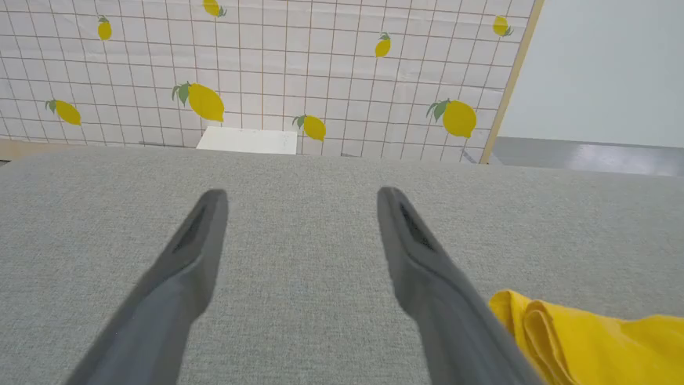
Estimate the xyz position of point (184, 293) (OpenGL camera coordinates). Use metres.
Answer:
(-0.032, -0.020, -0.075)

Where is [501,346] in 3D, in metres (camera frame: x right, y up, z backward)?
(0.027, -0.026, -0.071)

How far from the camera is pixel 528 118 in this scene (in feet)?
3.706

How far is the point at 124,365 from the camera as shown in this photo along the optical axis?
0.057 metres

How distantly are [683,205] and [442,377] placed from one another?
445 millimetres

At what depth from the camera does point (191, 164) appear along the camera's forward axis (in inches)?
14.24

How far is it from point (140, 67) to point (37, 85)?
0.869 feet

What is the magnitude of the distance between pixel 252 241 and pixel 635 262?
0.924 feet

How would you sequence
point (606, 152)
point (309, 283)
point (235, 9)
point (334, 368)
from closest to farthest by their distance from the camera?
point (334, 368), point (309, 283), point (235, 9), point (606, 152)

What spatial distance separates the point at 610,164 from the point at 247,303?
1279mm

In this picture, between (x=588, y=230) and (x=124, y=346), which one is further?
(x=588, y=230)

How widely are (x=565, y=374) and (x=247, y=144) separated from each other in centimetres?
73.8

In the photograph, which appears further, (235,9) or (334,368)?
(235,9)

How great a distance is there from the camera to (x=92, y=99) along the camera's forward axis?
2.664ft

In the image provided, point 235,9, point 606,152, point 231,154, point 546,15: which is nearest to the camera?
point 231,154

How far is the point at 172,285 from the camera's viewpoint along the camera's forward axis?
7.3 centimetres

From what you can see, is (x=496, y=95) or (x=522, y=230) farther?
(x=496, y=95)

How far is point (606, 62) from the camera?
105.2 cm

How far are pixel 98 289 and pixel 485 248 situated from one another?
0.269 m

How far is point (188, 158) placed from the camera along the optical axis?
1.216 feet

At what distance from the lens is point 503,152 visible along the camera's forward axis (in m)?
1.177

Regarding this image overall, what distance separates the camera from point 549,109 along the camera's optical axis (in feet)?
3.667

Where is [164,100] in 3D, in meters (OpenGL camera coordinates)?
(-0.412, 0.214, -0.829)
